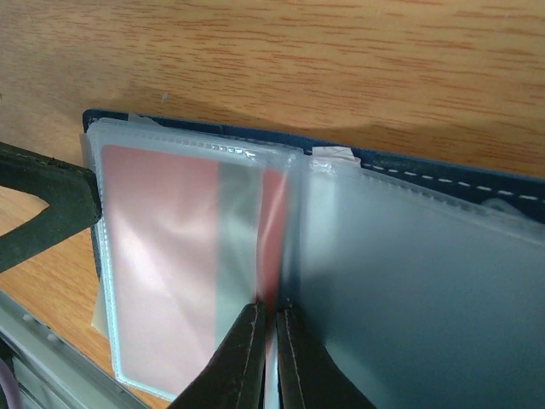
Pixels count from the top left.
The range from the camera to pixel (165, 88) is 9.9 centimetres.
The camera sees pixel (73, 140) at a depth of 13.0 centimetres.
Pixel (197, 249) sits 9.2 centimetres from the camera.
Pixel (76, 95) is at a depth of 12.2 centimetres.
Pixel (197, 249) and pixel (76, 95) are 7.9 centimetres apart.
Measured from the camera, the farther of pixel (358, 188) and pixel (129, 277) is pixel (129, 277).
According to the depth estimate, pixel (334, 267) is 8.0 centimetres from the camera.
